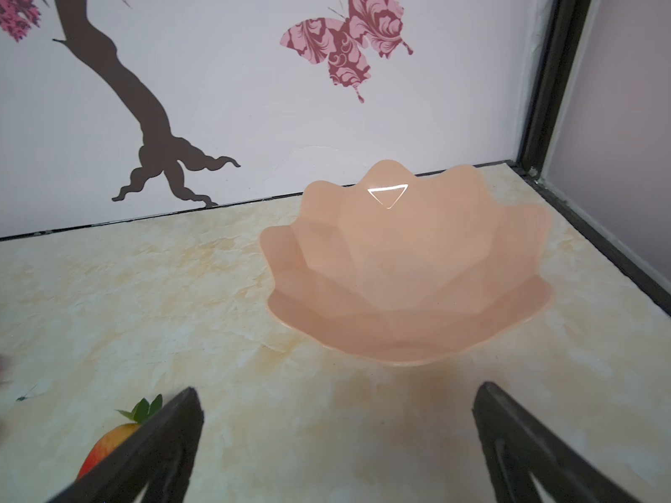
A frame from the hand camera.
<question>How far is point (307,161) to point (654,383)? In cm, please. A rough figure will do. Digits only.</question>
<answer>47</answer>
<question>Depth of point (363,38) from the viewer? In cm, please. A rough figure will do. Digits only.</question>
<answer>40</answer>
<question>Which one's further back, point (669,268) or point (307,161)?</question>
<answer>point (307,161)</answer>
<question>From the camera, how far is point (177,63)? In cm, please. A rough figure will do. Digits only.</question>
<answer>42</answer>
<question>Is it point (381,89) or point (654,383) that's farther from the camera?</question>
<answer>point (381,89)</answer>
